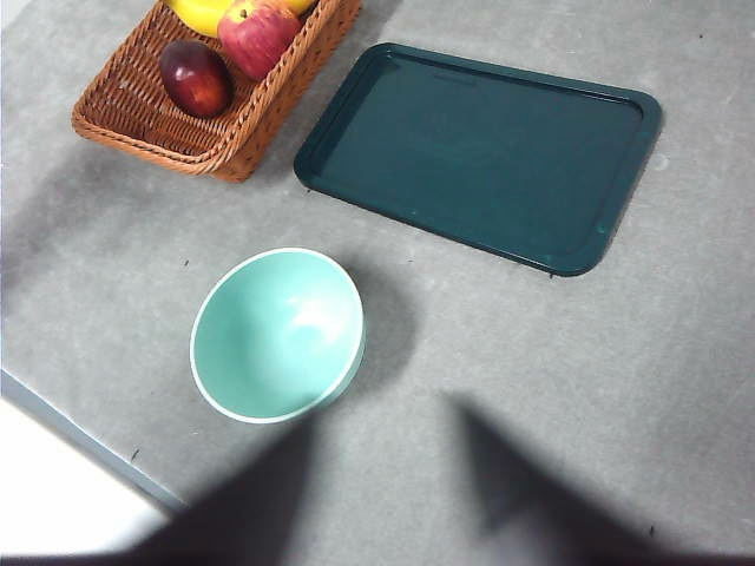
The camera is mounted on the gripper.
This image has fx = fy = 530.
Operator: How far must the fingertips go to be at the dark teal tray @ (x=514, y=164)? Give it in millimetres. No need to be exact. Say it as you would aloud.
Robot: Three hundred thirty millimetres
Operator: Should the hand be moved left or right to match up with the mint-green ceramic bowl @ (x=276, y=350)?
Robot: Left
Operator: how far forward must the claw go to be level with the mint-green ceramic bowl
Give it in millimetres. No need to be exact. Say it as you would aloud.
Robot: Two hundred forty-five millimetres
